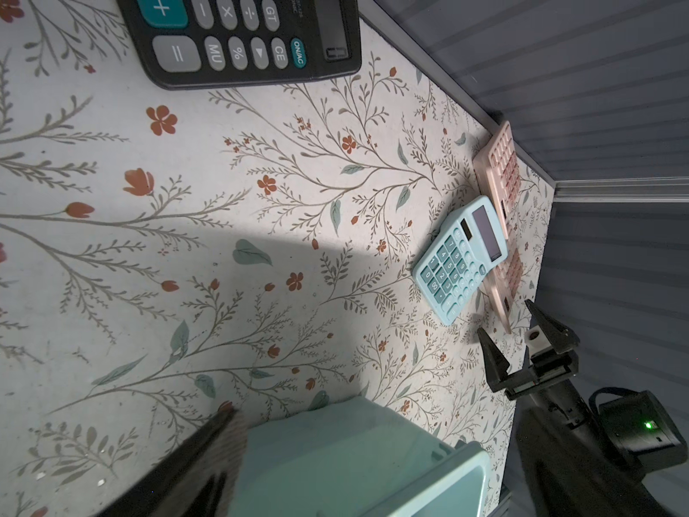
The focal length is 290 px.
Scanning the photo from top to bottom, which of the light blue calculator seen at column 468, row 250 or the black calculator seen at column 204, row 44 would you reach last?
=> the light blue calculator
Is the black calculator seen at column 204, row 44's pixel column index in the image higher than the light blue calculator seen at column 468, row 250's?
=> no
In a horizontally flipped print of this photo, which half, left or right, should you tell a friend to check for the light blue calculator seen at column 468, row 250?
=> left
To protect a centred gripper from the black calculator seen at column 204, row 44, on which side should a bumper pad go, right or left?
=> left
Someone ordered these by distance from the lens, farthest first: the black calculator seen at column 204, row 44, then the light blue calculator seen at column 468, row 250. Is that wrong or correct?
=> wrong
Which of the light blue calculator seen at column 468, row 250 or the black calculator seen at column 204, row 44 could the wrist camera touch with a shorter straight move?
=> the black calculator
